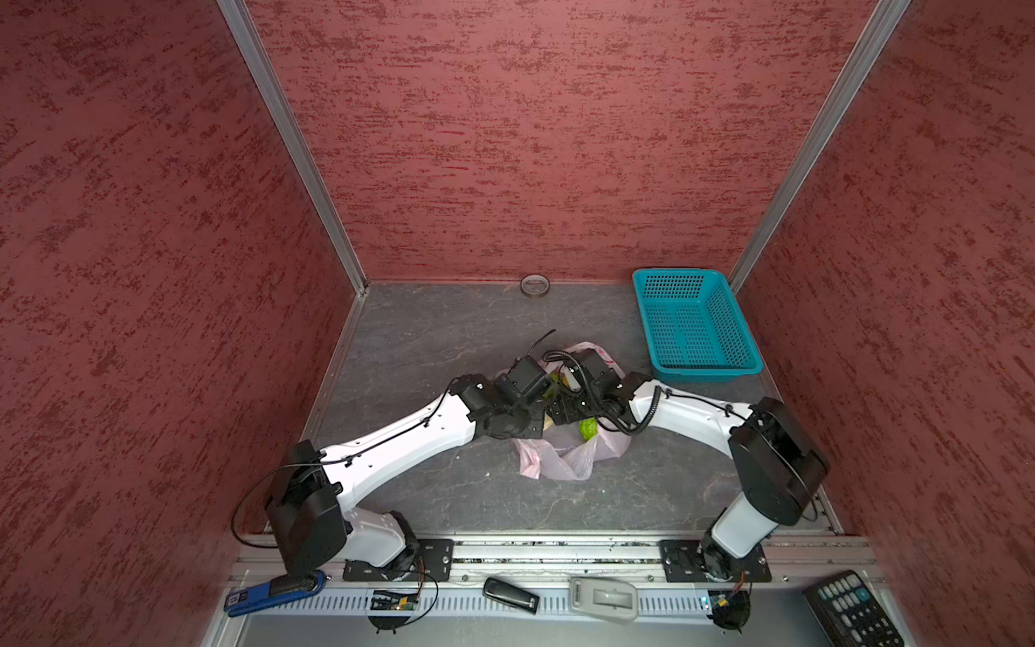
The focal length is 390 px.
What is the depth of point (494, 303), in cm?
118.9
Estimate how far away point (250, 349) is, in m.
0.779
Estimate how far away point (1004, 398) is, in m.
0.557
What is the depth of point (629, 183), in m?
0.998
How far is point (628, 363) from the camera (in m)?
1.062
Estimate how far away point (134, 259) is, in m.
0.555
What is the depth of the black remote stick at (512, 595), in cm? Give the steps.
Actual size ≈ 10.5 cm
Edges: (484, 584), (539, 606)
Size in pixels = √((539 − 484)² + (606 − 584)²) = 59 px
Distance from the camera = focal length × actual size / size in pixels = 390 × 10.5 / 59 = 69.4 cm
